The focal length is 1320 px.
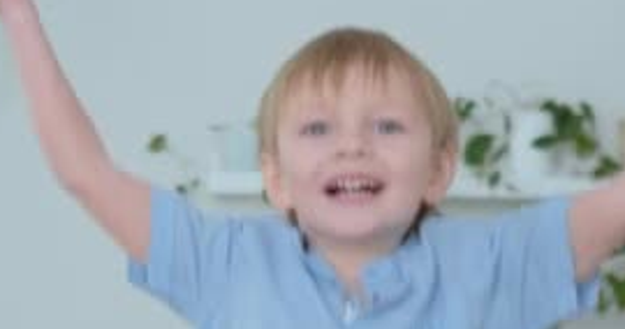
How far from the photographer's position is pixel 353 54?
1227 millimetres

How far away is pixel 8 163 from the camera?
2428mm

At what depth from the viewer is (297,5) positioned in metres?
2.45

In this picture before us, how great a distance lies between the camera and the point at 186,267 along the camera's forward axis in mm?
1186

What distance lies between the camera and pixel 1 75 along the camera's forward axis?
2442mm

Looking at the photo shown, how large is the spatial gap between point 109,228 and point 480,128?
4.29ft

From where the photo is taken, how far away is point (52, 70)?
1183 mm

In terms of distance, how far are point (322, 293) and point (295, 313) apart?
4 cm

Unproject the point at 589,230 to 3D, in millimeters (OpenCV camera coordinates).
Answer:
(243, 58, 1172)

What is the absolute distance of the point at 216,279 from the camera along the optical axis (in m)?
1.19

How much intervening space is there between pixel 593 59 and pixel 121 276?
3.10 ft

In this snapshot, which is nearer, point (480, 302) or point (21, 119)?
point (480, 302)

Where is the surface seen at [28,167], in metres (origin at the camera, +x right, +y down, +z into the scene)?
(-0.52, 0.01, 2.43)

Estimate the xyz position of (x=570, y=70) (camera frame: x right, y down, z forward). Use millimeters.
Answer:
(465, -168, 2423)

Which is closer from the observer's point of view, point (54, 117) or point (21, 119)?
point (54, 117)

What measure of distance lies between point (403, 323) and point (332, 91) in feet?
0.73

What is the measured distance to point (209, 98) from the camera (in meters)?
2.44

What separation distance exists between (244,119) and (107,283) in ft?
1.29

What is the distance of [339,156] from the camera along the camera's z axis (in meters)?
1.17

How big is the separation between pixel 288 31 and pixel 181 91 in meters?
0.22
